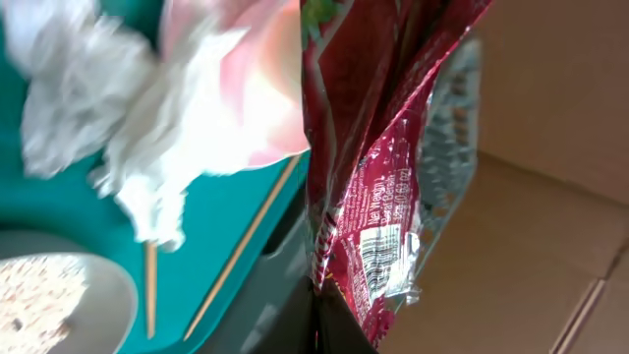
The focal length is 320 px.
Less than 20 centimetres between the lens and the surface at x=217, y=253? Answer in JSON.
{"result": false}

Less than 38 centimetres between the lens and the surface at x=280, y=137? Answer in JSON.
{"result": true}

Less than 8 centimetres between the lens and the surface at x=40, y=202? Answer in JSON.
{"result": false}

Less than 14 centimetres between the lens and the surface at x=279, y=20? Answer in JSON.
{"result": false}

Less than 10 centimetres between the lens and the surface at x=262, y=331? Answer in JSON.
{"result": false}

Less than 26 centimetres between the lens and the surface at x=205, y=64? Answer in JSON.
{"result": true}

